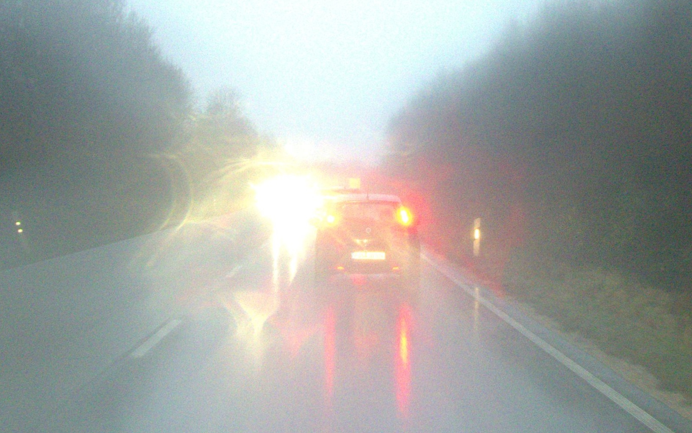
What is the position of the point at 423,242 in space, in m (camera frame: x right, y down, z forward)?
(1.17, 0.39, 22.46)

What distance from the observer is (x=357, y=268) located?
22427 millimetres

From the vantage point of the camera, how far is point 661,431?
380 inches

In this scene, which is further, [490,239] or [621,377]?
[490,239]

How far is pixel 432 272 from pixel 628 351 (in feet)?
27.5

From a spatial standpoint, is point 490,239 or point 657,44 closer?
point 490,239

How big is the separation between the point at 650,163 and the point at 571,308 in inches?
722

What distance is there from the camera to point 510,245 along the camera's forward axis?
3122 cm

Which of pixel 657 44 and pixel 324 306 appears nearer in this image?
pixel 324 306

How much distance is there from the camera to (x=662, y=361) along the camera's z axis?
13.1 m

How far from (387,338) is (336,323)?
0.79 m

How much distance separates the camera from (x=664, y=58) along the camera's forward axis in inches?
1792

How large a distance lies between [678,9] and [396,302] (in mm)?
26189

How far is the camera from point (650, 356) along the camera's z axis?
44.2 ft

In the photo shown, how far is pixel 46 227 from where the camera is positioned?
31.1 m

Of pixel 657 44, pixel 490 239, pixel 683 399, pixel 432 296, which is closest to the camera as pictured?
pixel 683 399

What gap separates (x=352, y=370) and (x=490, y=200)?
953cm

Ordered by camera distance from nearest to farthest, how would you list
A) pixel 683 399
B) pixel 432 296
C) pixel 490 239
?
pixel 683 399, pixel 432 296, pixel 490 239

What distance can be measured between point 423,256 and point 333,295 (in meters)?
1.47

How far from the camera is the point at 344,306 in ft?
73.7

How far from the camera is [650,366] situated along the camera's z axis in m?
13.2

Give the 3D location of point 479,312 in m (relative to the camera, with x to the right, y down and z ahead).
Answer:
(2.80, 2.00, 31.26)

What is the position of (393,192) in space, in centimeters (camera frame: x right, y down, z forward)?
(71, -36, 2237)
